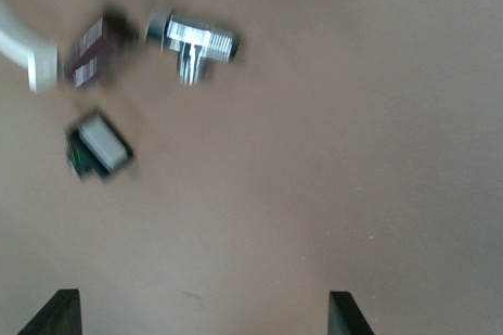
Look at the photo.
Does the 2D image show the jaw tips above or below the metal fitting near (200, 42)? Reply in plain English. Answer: The jaw tips appear below the metal fitting near (200, 42) in the 2D image.
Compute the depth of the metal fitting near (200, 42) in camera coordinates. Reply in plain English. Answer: Along the camera's viewing axis, the metal fitting near (200, 42) is 26.1 cm out.
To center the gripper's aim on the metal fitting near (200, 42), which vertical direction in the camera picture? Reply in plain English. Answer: In the camera picture, the jaws need to travel toward the metal fitting near (200, 42) by going up.
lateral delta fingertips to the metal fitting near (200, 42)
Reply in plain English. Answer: In the left-right direction, the metal fitting near (200, 42) is displaced from the claw by 0.9 cm left.
